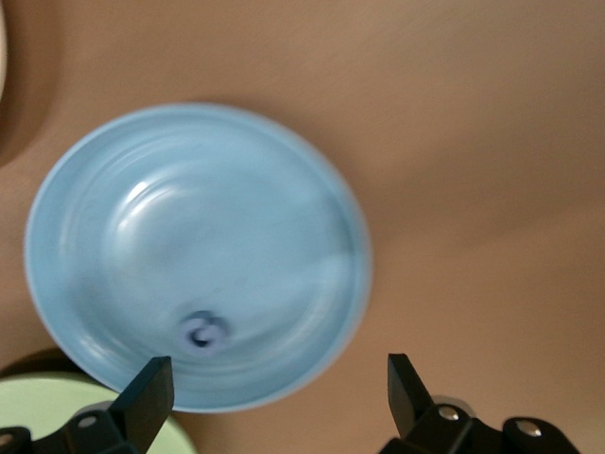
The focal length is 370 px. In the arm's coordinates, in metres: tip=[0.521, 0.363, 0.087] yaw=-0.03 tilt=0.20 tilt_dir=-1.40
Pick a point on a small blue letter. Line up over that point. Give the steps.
Small blue letter: pixel (204, 331)
Going straight down, the gripper lands at: (282, 281)
Offset right in the image ≈ -0.053 m
Offset up in the image ≈ -0.035 m
Image right, in the arm's axes = (cos(yaw), sin(yaw)) = (cos(-0.03), sin(-0.03)) = (1.000, -0.030)
Image up, in the arm's axes = (-sin(yaw), cos(yaw)) = (0.030, 1.000)
Move = offset right · image right + offset up · image up = -0.053 · (1.000, -0.030) + (-0.035) · (0.030, 1.000) = (-0.054, -0.033) m
New position = tip + move = (0.521, 0.363) + (-0.054, -0.033) = (0.467, 0.330) m
Length of the move = √((-0.054)² + (-0.033)²) = 0.063 m
Lined up before moving (within 0.02 m)? 0.063 ≥ 0.02, so no
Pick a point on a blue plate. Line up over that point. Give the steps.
Blue plate: pixel (217, 218)
Going straight down, the gripper lands at: (282, 281)
Offset right in the image ≈ -0.038 m
Offset up in the image ≈ 0.044 m
Image right, in the arm's axes = (cos(yaw), sin(yaw)) = (cos(-0.03), sin(-0.03)) = (1.000, -0.030)
Image up, in the arm's axes = (-sin(yaw), cos(yaw)) = (0.030, 1.000)
Move = offset right · image right + offset up · image up = -0.038 · (1.000, -0.030) + 0.044 · (0.030, 1.000) = (-0.037, 0.045) m
New position = tip + move = (0.521, 0.363) + (-0.037, 0.045) = (0.484, 0.408) m
Length of the move = √((-0.037)² + 0.045²) = 0.058 m
Lined up before moving (within 0.02 m)? 0.058 ≥ 0.02, so no
